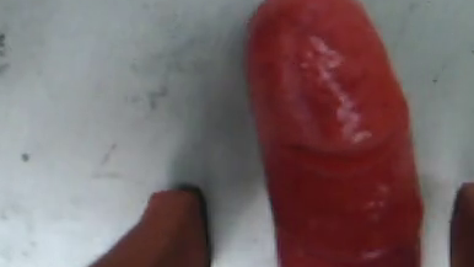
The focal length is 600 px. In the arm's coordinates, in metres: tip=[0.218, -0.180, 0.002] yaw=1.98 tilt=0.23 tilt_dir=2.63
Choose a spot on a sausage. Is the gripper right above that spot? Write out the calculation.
Sausage: pixel (337, 212)
Going straight down, the gripper lands at: (330, 234)
Gap right in the image ≈ -0.002 m
Gap up in the image ≈ 0.012 m
Image right, in the arm's axes = (cos(yaw), sin(yaw)) = (cos(1.98), sin(1.98)) = (-0.398, 0.917)
Image up, in the arm's axes = (-sin(yaw), cos(yaw)) = (-0.917, -0.398)
Move = gap right × image right + gap up × image up = -0.002 × (-0.398, 0.917) + 0.012 × (-0.917, -0.398) = (-0.010, -0.007) m
Goal = tip + move = (0.218, -0.180) + (-0.010, -0.007) = (0.208, -0.187) m
Length of the move = √((-0.010)² + (-0.007)²) = 0.012 m
Lined up (within 0.02 m)? 0.012 < 0.02, so yes
